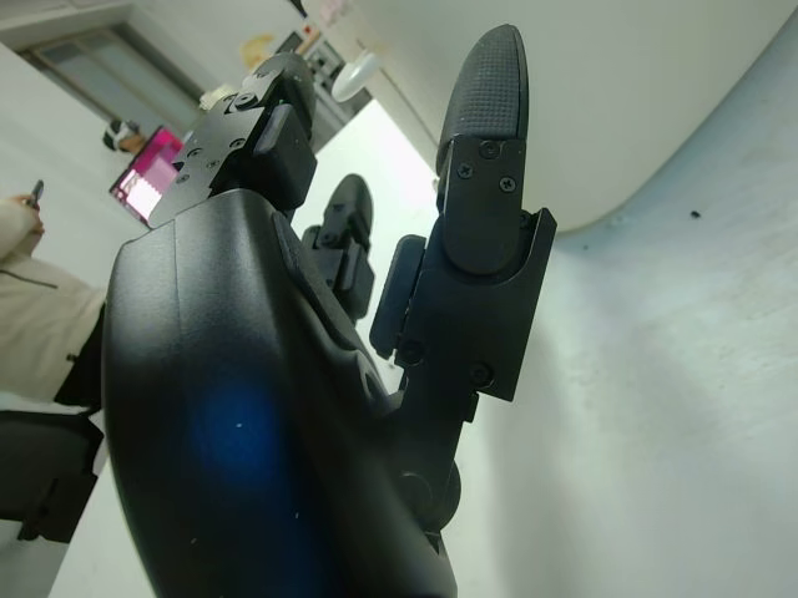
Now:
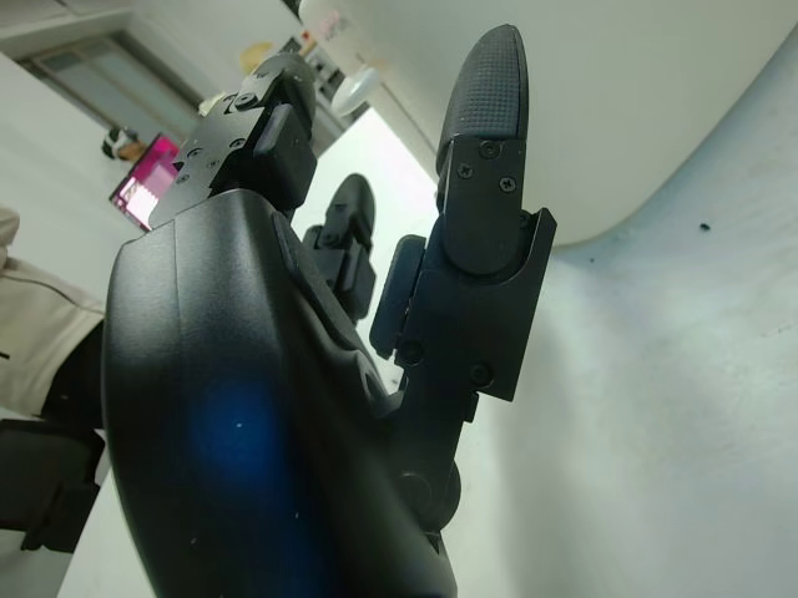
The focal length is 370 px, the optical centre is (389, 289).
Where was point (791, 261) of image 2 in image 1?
[778, 246]
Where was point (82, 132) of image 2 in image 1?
[83, 126]
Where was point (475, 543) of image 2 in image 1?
[467, 519]
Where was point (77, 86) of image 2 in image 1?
[78, 78]
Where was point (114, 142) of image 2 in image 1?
[115, 134]
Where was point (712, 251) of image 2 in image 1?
[702, 238]
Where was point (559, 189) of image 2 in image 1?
[556, 179]
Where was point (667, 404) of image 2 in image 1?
[655, 384]
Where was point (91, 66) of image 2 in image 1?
[92, 58]
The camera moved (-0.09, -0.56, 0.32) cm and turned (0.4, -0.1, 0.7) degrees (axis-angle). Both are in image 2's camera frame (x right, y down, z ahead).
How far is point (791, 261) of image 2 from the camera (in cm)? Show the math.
Match in image 1: (778, 246)
Lens distortion: too large to triangulate
Estimated depth ≈ 11.0 cm
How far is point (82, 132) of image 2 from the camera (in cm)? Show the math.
Match in image 1: (83, 126)
Lens distortion: small
With the camera's turn undone = (83, 126) rotated by (-0.4, 0.1, -0.7) degrees = (83, 133)
Parallax in x = 83 - 82 = 1 px, too small to triangulate
Estimated depth ≈ 170.0 cm
